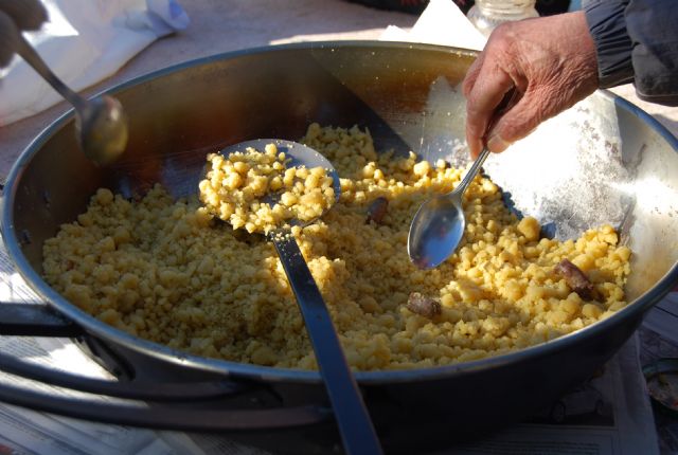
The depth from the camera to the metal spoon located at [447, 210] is 76.6 centimetres.
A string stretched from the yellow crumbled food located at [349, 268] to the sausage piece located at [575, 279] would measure 16.9 centimetres.
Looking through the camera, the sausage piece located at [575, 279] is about 68.4 centimetres away.
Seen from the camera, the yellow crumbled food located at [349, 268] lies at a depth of 73.2 centimetres.
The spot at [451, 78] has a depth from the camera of 83.8 centimetres.
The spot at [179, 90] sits 81.6 centimetres from the camera.
